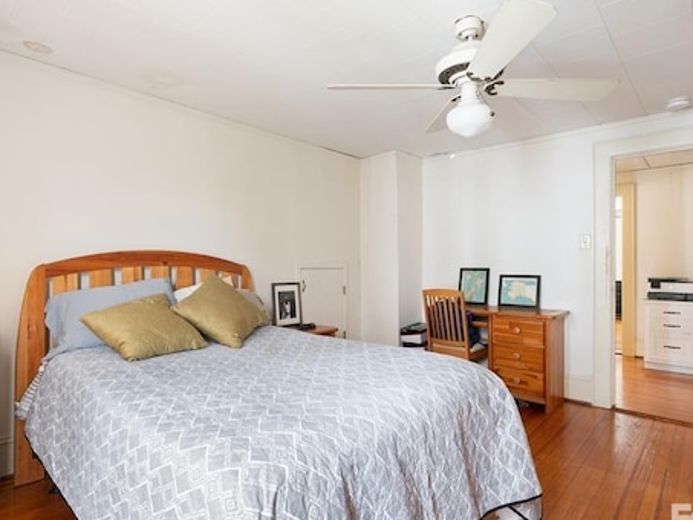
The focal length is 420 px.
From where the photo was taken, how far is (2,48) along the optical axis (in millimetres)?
2266

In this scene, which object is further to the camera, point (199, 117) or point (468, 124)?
point (199, 117)

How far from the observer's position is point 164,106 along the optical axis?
2.95m

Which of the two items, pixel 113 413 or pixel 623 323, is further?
pixel 623 323

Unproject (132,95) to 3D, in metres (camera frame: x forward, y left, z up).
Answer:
(2.79, 1.43, 1.09)

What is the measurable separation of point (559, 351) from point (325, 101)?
2.82m

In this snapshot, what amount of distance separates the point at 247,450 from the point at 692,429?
3.47 meters

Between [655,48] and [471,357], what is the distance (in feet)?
7.93

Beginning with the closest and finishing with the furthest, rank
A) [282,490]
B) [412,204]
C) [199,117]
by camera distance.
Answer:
1. [282,490]
2. [199,117]
3. [412,204]

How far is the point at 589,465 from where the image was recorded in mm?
2494

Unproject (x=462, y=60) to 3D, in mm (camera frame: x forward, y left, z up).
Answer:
(1714, -467, 803)

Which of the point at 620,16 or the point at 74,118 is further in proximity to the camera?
the point at 74,118

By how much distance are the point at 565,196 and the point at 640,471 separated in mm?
2265

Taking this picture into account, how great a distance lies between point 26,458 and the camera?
7.35 feet

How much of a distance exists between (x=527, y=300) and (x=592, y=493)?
1989 mm

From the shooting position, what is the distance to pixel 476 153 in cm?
433

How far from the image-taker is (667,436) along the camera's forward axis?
292 centimetres

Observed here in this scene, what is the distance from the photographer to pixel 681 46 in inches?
90.0

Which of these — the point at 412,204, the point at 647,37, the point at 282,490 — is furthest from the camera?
the point at 412,204

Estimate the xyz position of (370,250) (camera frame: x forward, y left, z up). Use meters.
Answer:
(4.52, -0.26, 0.10)

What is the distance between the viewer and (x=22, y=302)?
7.57 feet

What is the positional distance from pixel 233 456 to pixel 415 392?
2.45 ft

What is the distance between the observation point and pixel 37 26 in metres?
2.06
